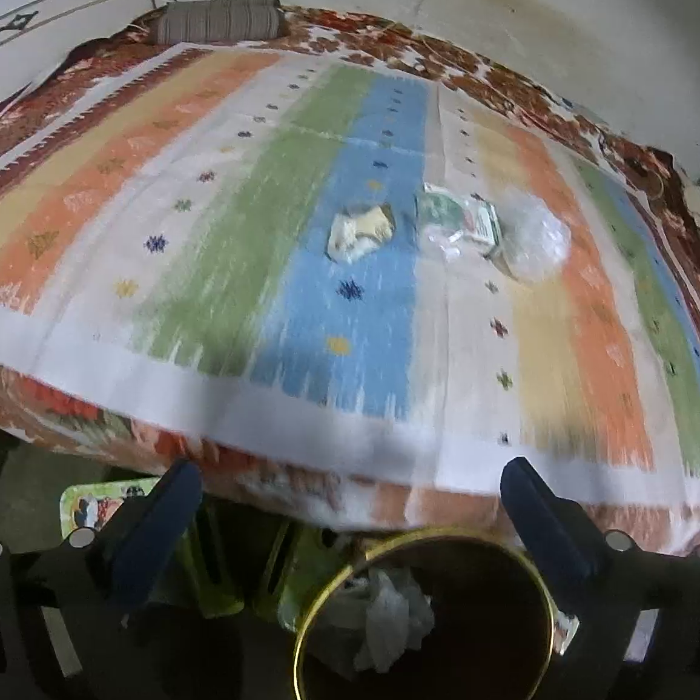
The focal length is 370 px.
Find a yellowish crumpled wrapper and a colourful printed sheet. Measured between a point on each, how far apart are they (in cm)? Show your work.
Yellowish crumpled wrapper: pixel (360, 232), depth ≈ 31.9 cm
Colourful printed sheet: pixel (294, 232), depth ≈ 34.4 cm
Difference in the image plane ≈ 6.4 cm
Depth difference = 34.4 - 31.9 = 2.5 cm
Straight-line distance = √(difference in the image plane² + depth difference²) = √(6.4² + 2.5²) = 6.9 cm
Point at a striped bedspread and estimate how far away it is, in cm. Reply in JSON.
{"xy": [236, 251], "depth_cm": 31.8}
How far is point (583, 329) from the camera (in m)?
0.380
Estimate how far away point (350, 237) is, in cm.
31.4
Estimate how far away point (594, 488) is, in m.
0.279
